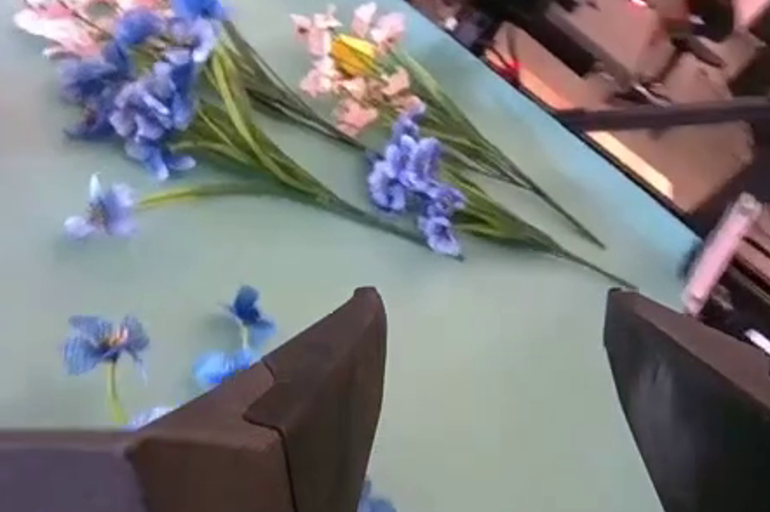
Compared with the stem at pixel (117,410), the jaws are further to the right in the image.
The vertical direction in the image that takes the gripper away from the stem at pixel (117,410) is up.
